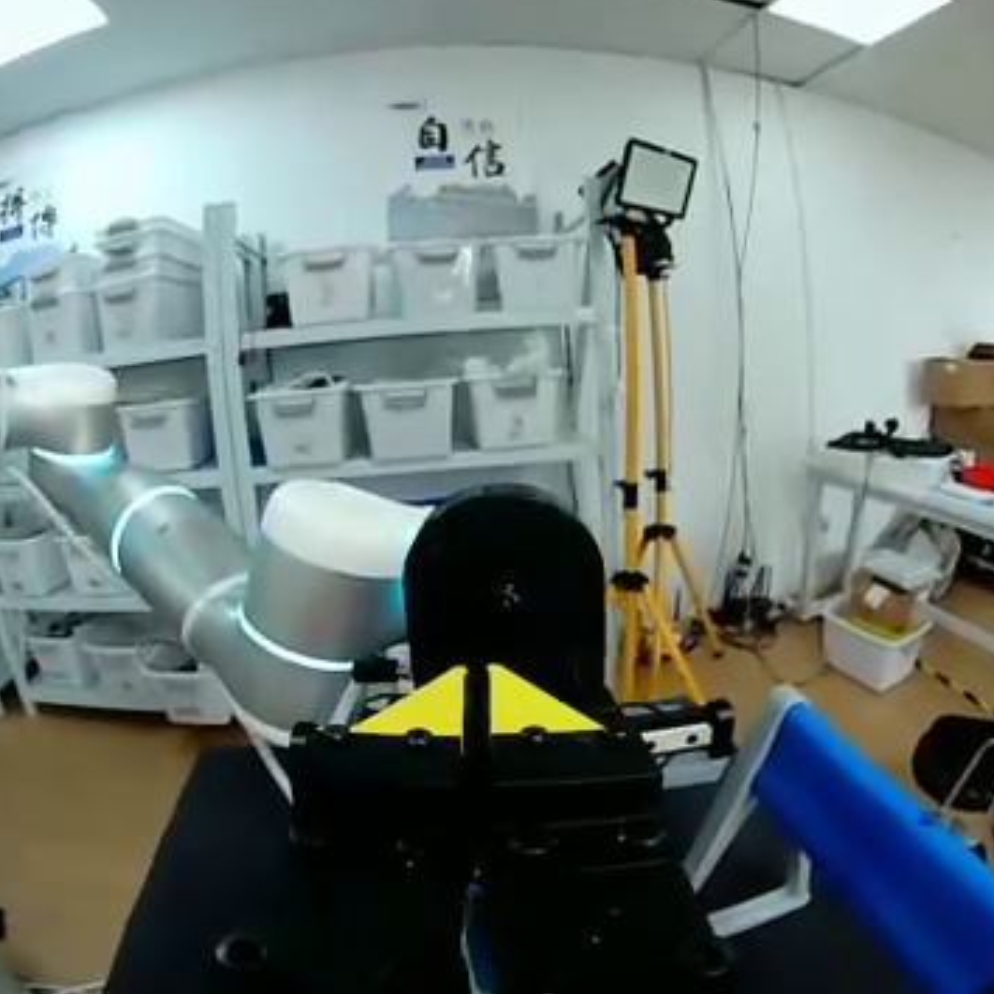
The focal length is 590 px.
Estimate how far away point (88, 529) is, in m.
0.444
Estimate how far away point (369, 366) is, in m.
2.138
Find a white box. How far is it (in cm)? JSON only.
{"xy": [408, 414], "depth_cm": 169.0}
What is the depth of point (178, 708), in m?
1.706
